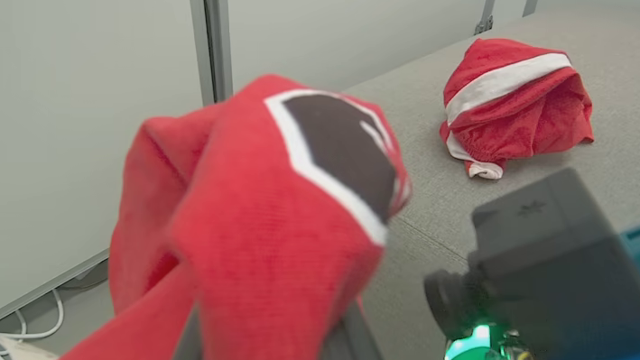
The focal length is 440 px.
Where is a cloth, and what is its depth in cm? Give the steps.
Pixel: (517, 104)
Endpoints: (483, 39), (531, 155)
Apparent size = sqrt((531 - 483)^2 + (155 - 39)^2) = 126 px
Actual size ≈ 13.5 cm
Depth = focal length * actual size / apparent size = 440 * 13.5 / 126 = 47.1 cm
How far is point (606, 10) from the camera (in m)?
0.994
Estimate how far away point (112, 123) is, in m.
0.701
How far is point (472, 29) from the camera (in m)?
1.464
